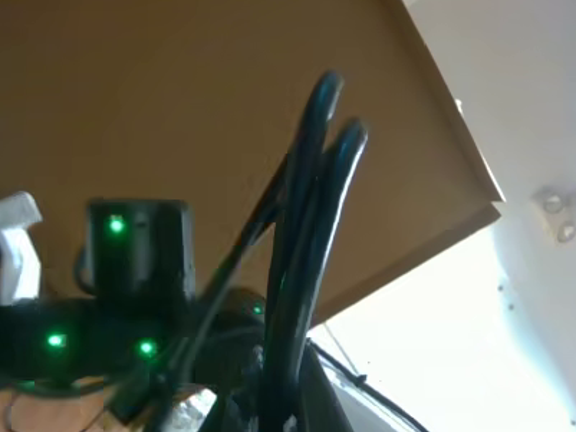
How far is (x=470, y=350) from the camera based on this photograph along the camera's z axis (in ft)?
7.821

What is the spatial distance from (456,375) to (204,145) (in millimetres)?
2103

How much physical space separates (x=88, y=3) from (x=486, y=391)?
2.505m

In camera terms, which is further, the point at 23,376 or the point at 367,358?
the point at 367,358

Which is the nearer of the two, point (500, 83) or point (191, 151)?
point (191, 151)

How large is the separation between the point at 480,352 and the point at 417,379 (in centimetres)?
35.1

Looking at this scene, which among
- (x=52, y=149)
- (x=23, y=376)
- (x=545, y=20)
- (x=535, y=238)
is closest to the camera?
(x=23, y=376)

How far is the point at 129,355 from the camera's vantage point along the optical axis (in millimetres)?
314

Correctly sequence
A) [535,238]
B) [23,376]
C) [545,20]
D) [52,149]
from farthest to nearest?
[535,238], [545,20], [52,149], [23,376]

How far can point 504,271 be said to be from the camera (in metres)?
2.301

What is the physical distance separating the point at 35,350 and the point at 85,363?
3.2cm

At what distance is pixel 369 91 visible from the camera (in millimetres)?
812

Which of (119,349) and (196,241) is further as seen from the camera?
(196,241)

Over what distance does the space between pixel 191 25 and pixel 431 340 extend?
6.710 ft

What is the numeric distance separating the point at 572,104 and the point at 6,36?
2262 mm

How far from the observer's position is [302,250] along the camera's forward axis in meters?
0.082

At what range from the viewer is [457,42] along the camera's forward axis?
6.725ft

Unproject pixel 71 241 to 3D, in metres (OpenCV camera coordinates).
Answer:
(-0.395, 0.047, 0.848)

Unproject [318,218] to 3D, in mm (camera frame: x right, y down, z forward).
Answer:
(5, 0, 83)

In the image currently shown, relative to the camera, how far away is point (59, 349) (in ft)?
0.997

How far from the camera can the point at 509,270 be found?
230.2 cm

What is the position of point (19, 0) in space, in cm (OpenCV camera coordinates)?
(-44.7, -35.9, 76.2)

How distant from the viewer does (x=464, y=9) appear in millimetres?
2021
